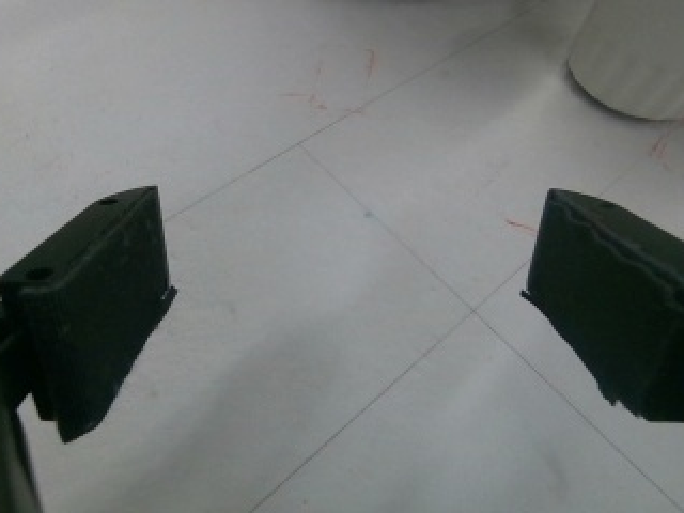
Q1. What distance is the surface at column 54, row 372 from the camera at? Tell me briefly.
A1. Roughly 6.6 cm.

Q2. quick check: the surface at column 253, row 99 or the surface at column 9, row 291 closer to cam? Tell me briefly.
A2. Looks like the surface at column 9, row 291.

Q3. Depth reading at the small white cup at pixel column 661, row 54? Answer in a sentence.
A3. The depth is 17.8 cm.

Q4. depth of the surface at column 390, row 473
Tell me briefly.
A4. Looks like 12.7 cm.

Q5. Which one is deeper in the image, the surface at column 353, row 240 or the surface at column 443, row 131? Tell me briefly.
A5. The surface at column 443, row 131, by depth.

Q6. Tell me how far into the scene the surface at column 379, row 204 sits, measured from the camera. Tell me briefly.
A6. 17.4 cm from the camera.

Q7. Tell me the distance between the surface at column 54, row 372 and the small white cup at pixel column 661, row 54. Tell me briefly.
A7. Roughly 21.7 cm in a straight line.

